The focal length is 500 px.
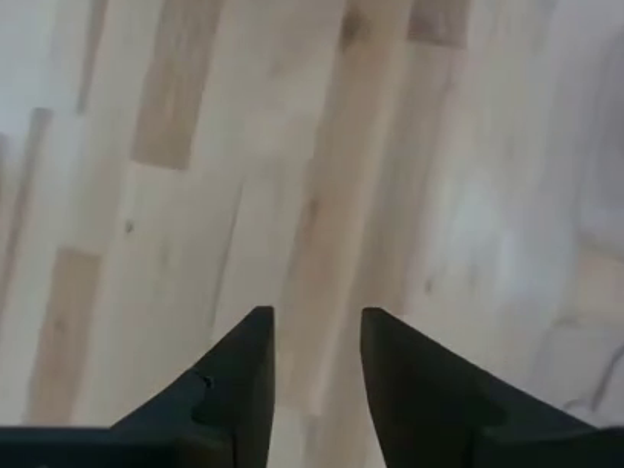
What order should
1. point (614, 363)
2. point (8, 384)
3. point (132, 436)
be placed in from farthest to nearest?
point (8, 384), point (614, 363), point (132, 436)

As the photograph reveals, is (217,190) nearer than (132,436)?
No

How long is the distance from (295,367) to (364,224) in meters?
0.11

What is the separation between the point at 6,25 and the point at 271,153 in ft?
0.79

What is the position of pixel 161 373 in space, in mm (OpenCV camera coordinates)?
(-110, 102, 352)

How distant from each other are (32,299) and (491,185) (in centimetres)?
34.2

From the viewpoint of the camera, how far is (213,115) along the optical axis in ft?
1.15

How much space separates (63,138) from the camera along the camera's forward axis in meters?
0.36

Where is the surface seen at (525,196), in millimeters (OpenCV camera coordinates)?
(134, -24, 327)

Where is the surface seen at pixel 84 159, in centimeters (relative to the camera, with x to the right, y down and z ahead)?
(-17.2, -5.6, 36.3)

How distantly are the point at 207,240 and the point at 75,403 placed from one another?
161 mm

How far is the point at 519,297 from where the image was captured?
32.6cm

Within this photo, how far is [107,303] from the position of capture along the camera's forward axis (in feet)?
1.17

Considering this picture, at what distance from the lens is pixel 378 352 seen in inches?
3.60

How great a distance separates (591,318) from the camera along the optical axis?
12.61 inches

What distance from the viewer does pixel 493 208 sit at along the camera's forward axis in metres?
0.33

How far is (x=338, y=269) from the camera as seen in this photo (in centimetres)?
33.9

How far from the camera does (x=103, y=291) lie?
0.36 meters

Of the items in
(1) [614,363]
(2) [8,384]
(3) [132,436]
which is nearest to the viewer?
(3) [132,436]

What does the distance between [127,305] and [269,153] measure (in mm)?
152

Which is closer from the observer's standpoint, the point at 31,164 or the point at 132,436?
the point at 132,436

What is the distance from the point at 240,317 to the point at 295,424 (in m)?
0.08
